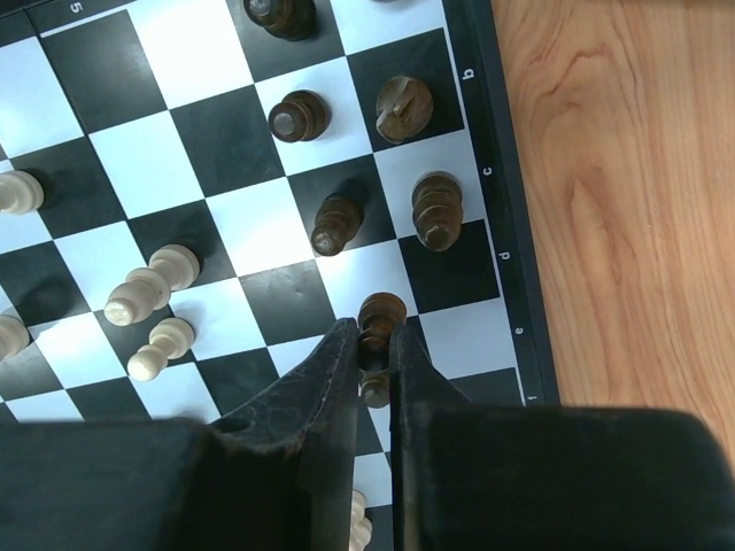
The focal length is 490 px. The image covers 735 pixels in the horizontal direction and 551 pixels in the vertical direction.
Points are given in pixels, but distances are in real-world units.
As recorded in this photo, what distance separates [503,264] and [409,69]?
7.4 cm

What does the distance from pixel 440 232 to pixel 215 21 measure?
0.10 meters

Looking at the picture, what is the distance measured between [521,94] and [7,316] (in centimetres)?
22.1

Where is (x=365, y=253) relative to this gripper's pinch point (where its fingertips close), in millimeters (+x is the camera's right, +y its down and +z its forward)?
(-3, -25, 32)

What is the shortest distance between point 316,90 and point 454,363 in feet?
0.37

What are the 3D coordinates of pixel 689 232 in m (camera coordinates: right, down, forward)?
(0.123, -0.017, 0.181)

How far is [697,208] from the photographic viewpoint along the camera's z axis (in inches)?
6.95

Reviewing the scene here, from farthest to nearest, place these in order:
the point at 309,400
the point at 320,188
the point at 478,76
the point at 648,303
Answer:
the point at 648,303 → the point at 320,188 → the point at 478,76 → the point at 309,400

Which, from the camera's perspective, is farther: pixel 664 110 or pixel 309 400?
pixel 664 110

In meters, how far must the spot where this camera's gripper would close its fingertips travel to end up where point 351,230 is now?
0.04

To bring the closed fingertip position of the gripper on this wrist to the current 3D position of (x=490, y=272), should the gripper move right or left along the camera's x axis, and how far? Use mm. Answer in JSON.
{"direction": "right", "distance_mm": 43}

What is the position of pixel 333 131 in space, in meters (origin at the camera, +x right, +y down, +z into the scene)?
(-0.011, -0.048, 0.165)

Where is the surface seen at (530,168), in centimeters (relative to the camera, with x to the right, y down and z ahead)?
(6.0, -4.0, 17.8)

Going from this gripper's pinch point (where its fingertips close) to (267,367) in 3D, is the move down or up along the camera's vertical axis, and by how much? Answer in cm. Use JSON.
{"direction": "down", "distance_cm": 2.1}

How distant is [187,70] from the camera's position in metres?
0.16

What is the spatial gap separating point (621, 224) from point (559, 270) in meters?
0.03

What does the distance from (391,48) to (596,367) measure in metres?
0.15

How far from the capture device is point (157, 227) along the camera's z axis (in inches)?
7.34

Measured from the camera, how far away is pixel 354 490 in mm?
229

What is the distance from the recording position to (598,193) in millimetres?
179

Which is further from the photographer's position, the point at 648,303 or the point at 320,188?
the point at 648,303

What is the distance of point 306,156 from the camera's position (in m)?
0.17

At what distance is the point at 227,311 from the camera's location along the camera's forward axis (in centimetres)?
19.8

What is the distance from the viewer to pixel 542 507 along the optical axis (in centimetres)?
2.9

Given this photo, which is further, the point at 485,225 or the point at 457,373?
the point at 457,373

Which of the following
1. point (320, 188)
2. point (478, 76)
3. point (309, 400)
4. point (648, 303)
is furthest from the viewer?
point (648, 303)

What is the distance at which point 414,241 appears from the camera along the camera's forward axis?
0.581ft
